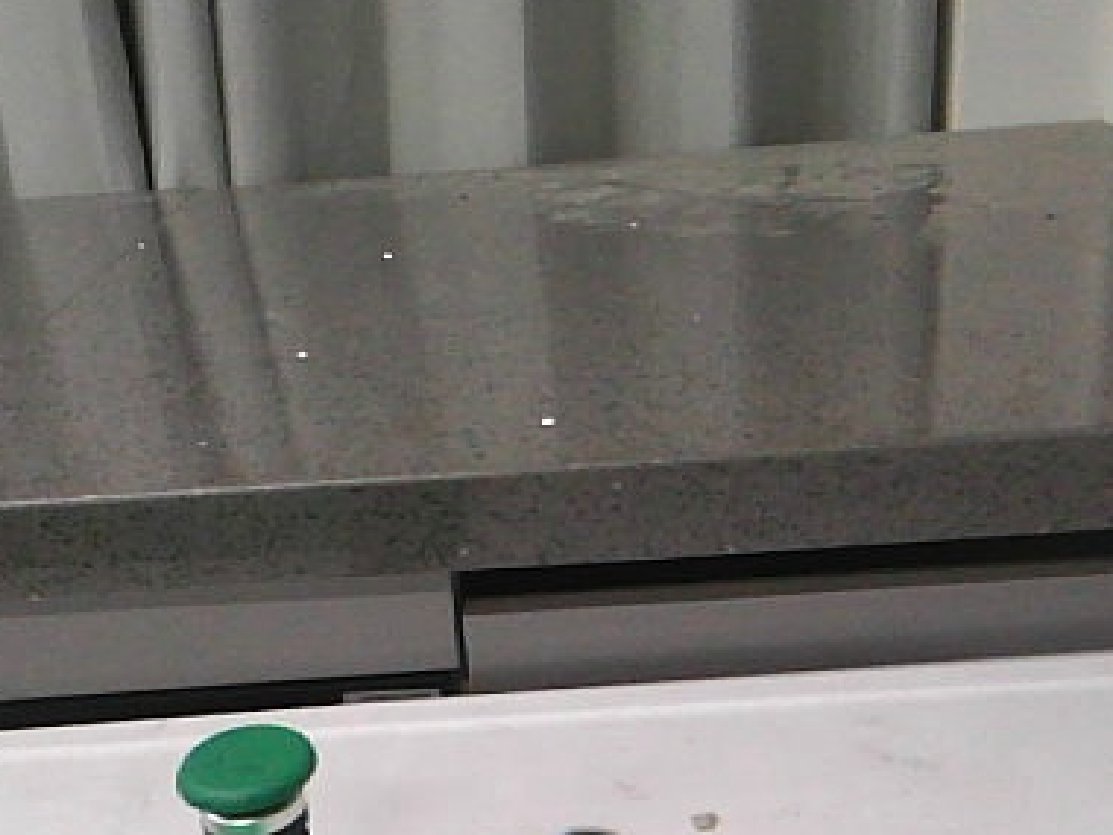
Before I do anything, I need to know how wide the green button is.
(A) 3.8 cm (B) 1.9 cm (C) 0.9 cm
(A)
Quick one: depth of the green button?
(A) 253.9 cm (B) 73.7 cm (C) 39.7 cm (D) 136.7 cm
(C)
